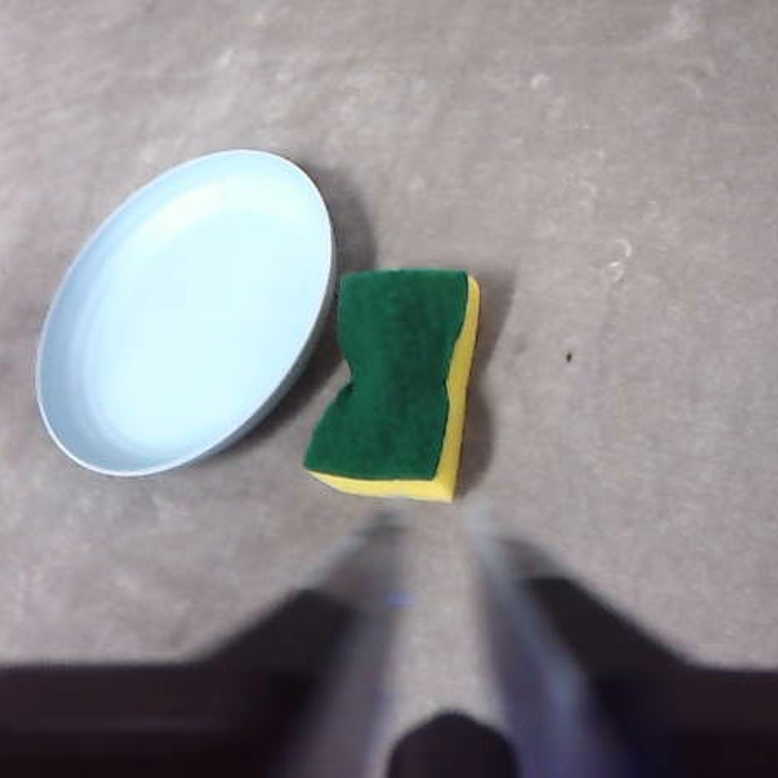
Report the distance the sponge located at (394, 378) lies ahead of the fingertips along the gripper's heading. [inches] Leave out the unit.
5.5
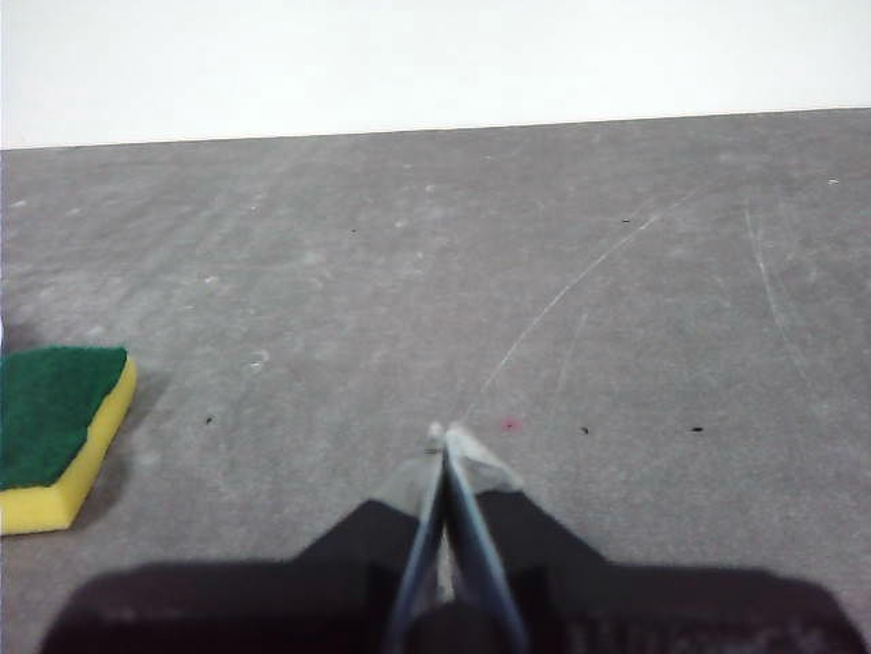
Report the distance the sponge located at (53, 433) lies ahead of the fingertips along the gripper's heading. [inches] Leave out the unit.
5.0
